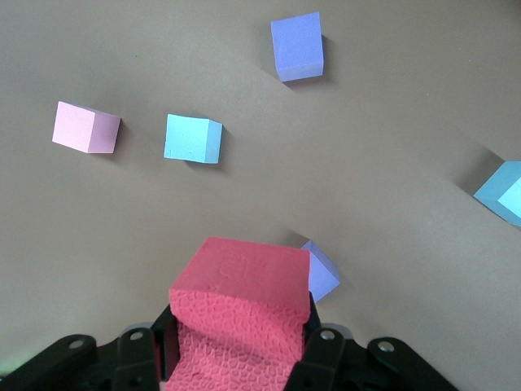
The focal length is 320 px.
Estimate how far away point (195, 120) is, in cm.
41.9
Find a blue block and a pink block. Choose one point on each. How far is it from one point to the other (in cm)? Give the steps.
Blue block: pixel (297, 36), depth ≈ 39.0 cm
Pink block: pixel (85, 129), depth ≈ 44.8 cm
Gap across the image ≈ 31.4 cm
Depth gap = 44.8 - 39.0 = 5.8 cm
Distance = sqrt(gap across the image^2 + depth gap^2) = sqrt(31.4^2 + 5.8^2) = 31.9 cm
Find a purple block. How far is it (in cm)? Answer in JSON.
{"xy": [324, 276], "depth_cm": 42.0}
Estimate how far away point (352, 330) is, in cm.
48.5
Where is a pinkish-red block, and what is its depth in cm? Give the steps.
Pixel: (239, 297)
Edges: (172, 313), (307, 319)
Apparent span = sqrt((307 - 172)^2 + (319 - 313)^2) = 135 px
True span ≈ 5.7 cm
Depth = focal length * true span / apparent span = 320 * 5.7 / 135 = 13.5 cm
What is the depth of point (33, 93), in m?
0.520
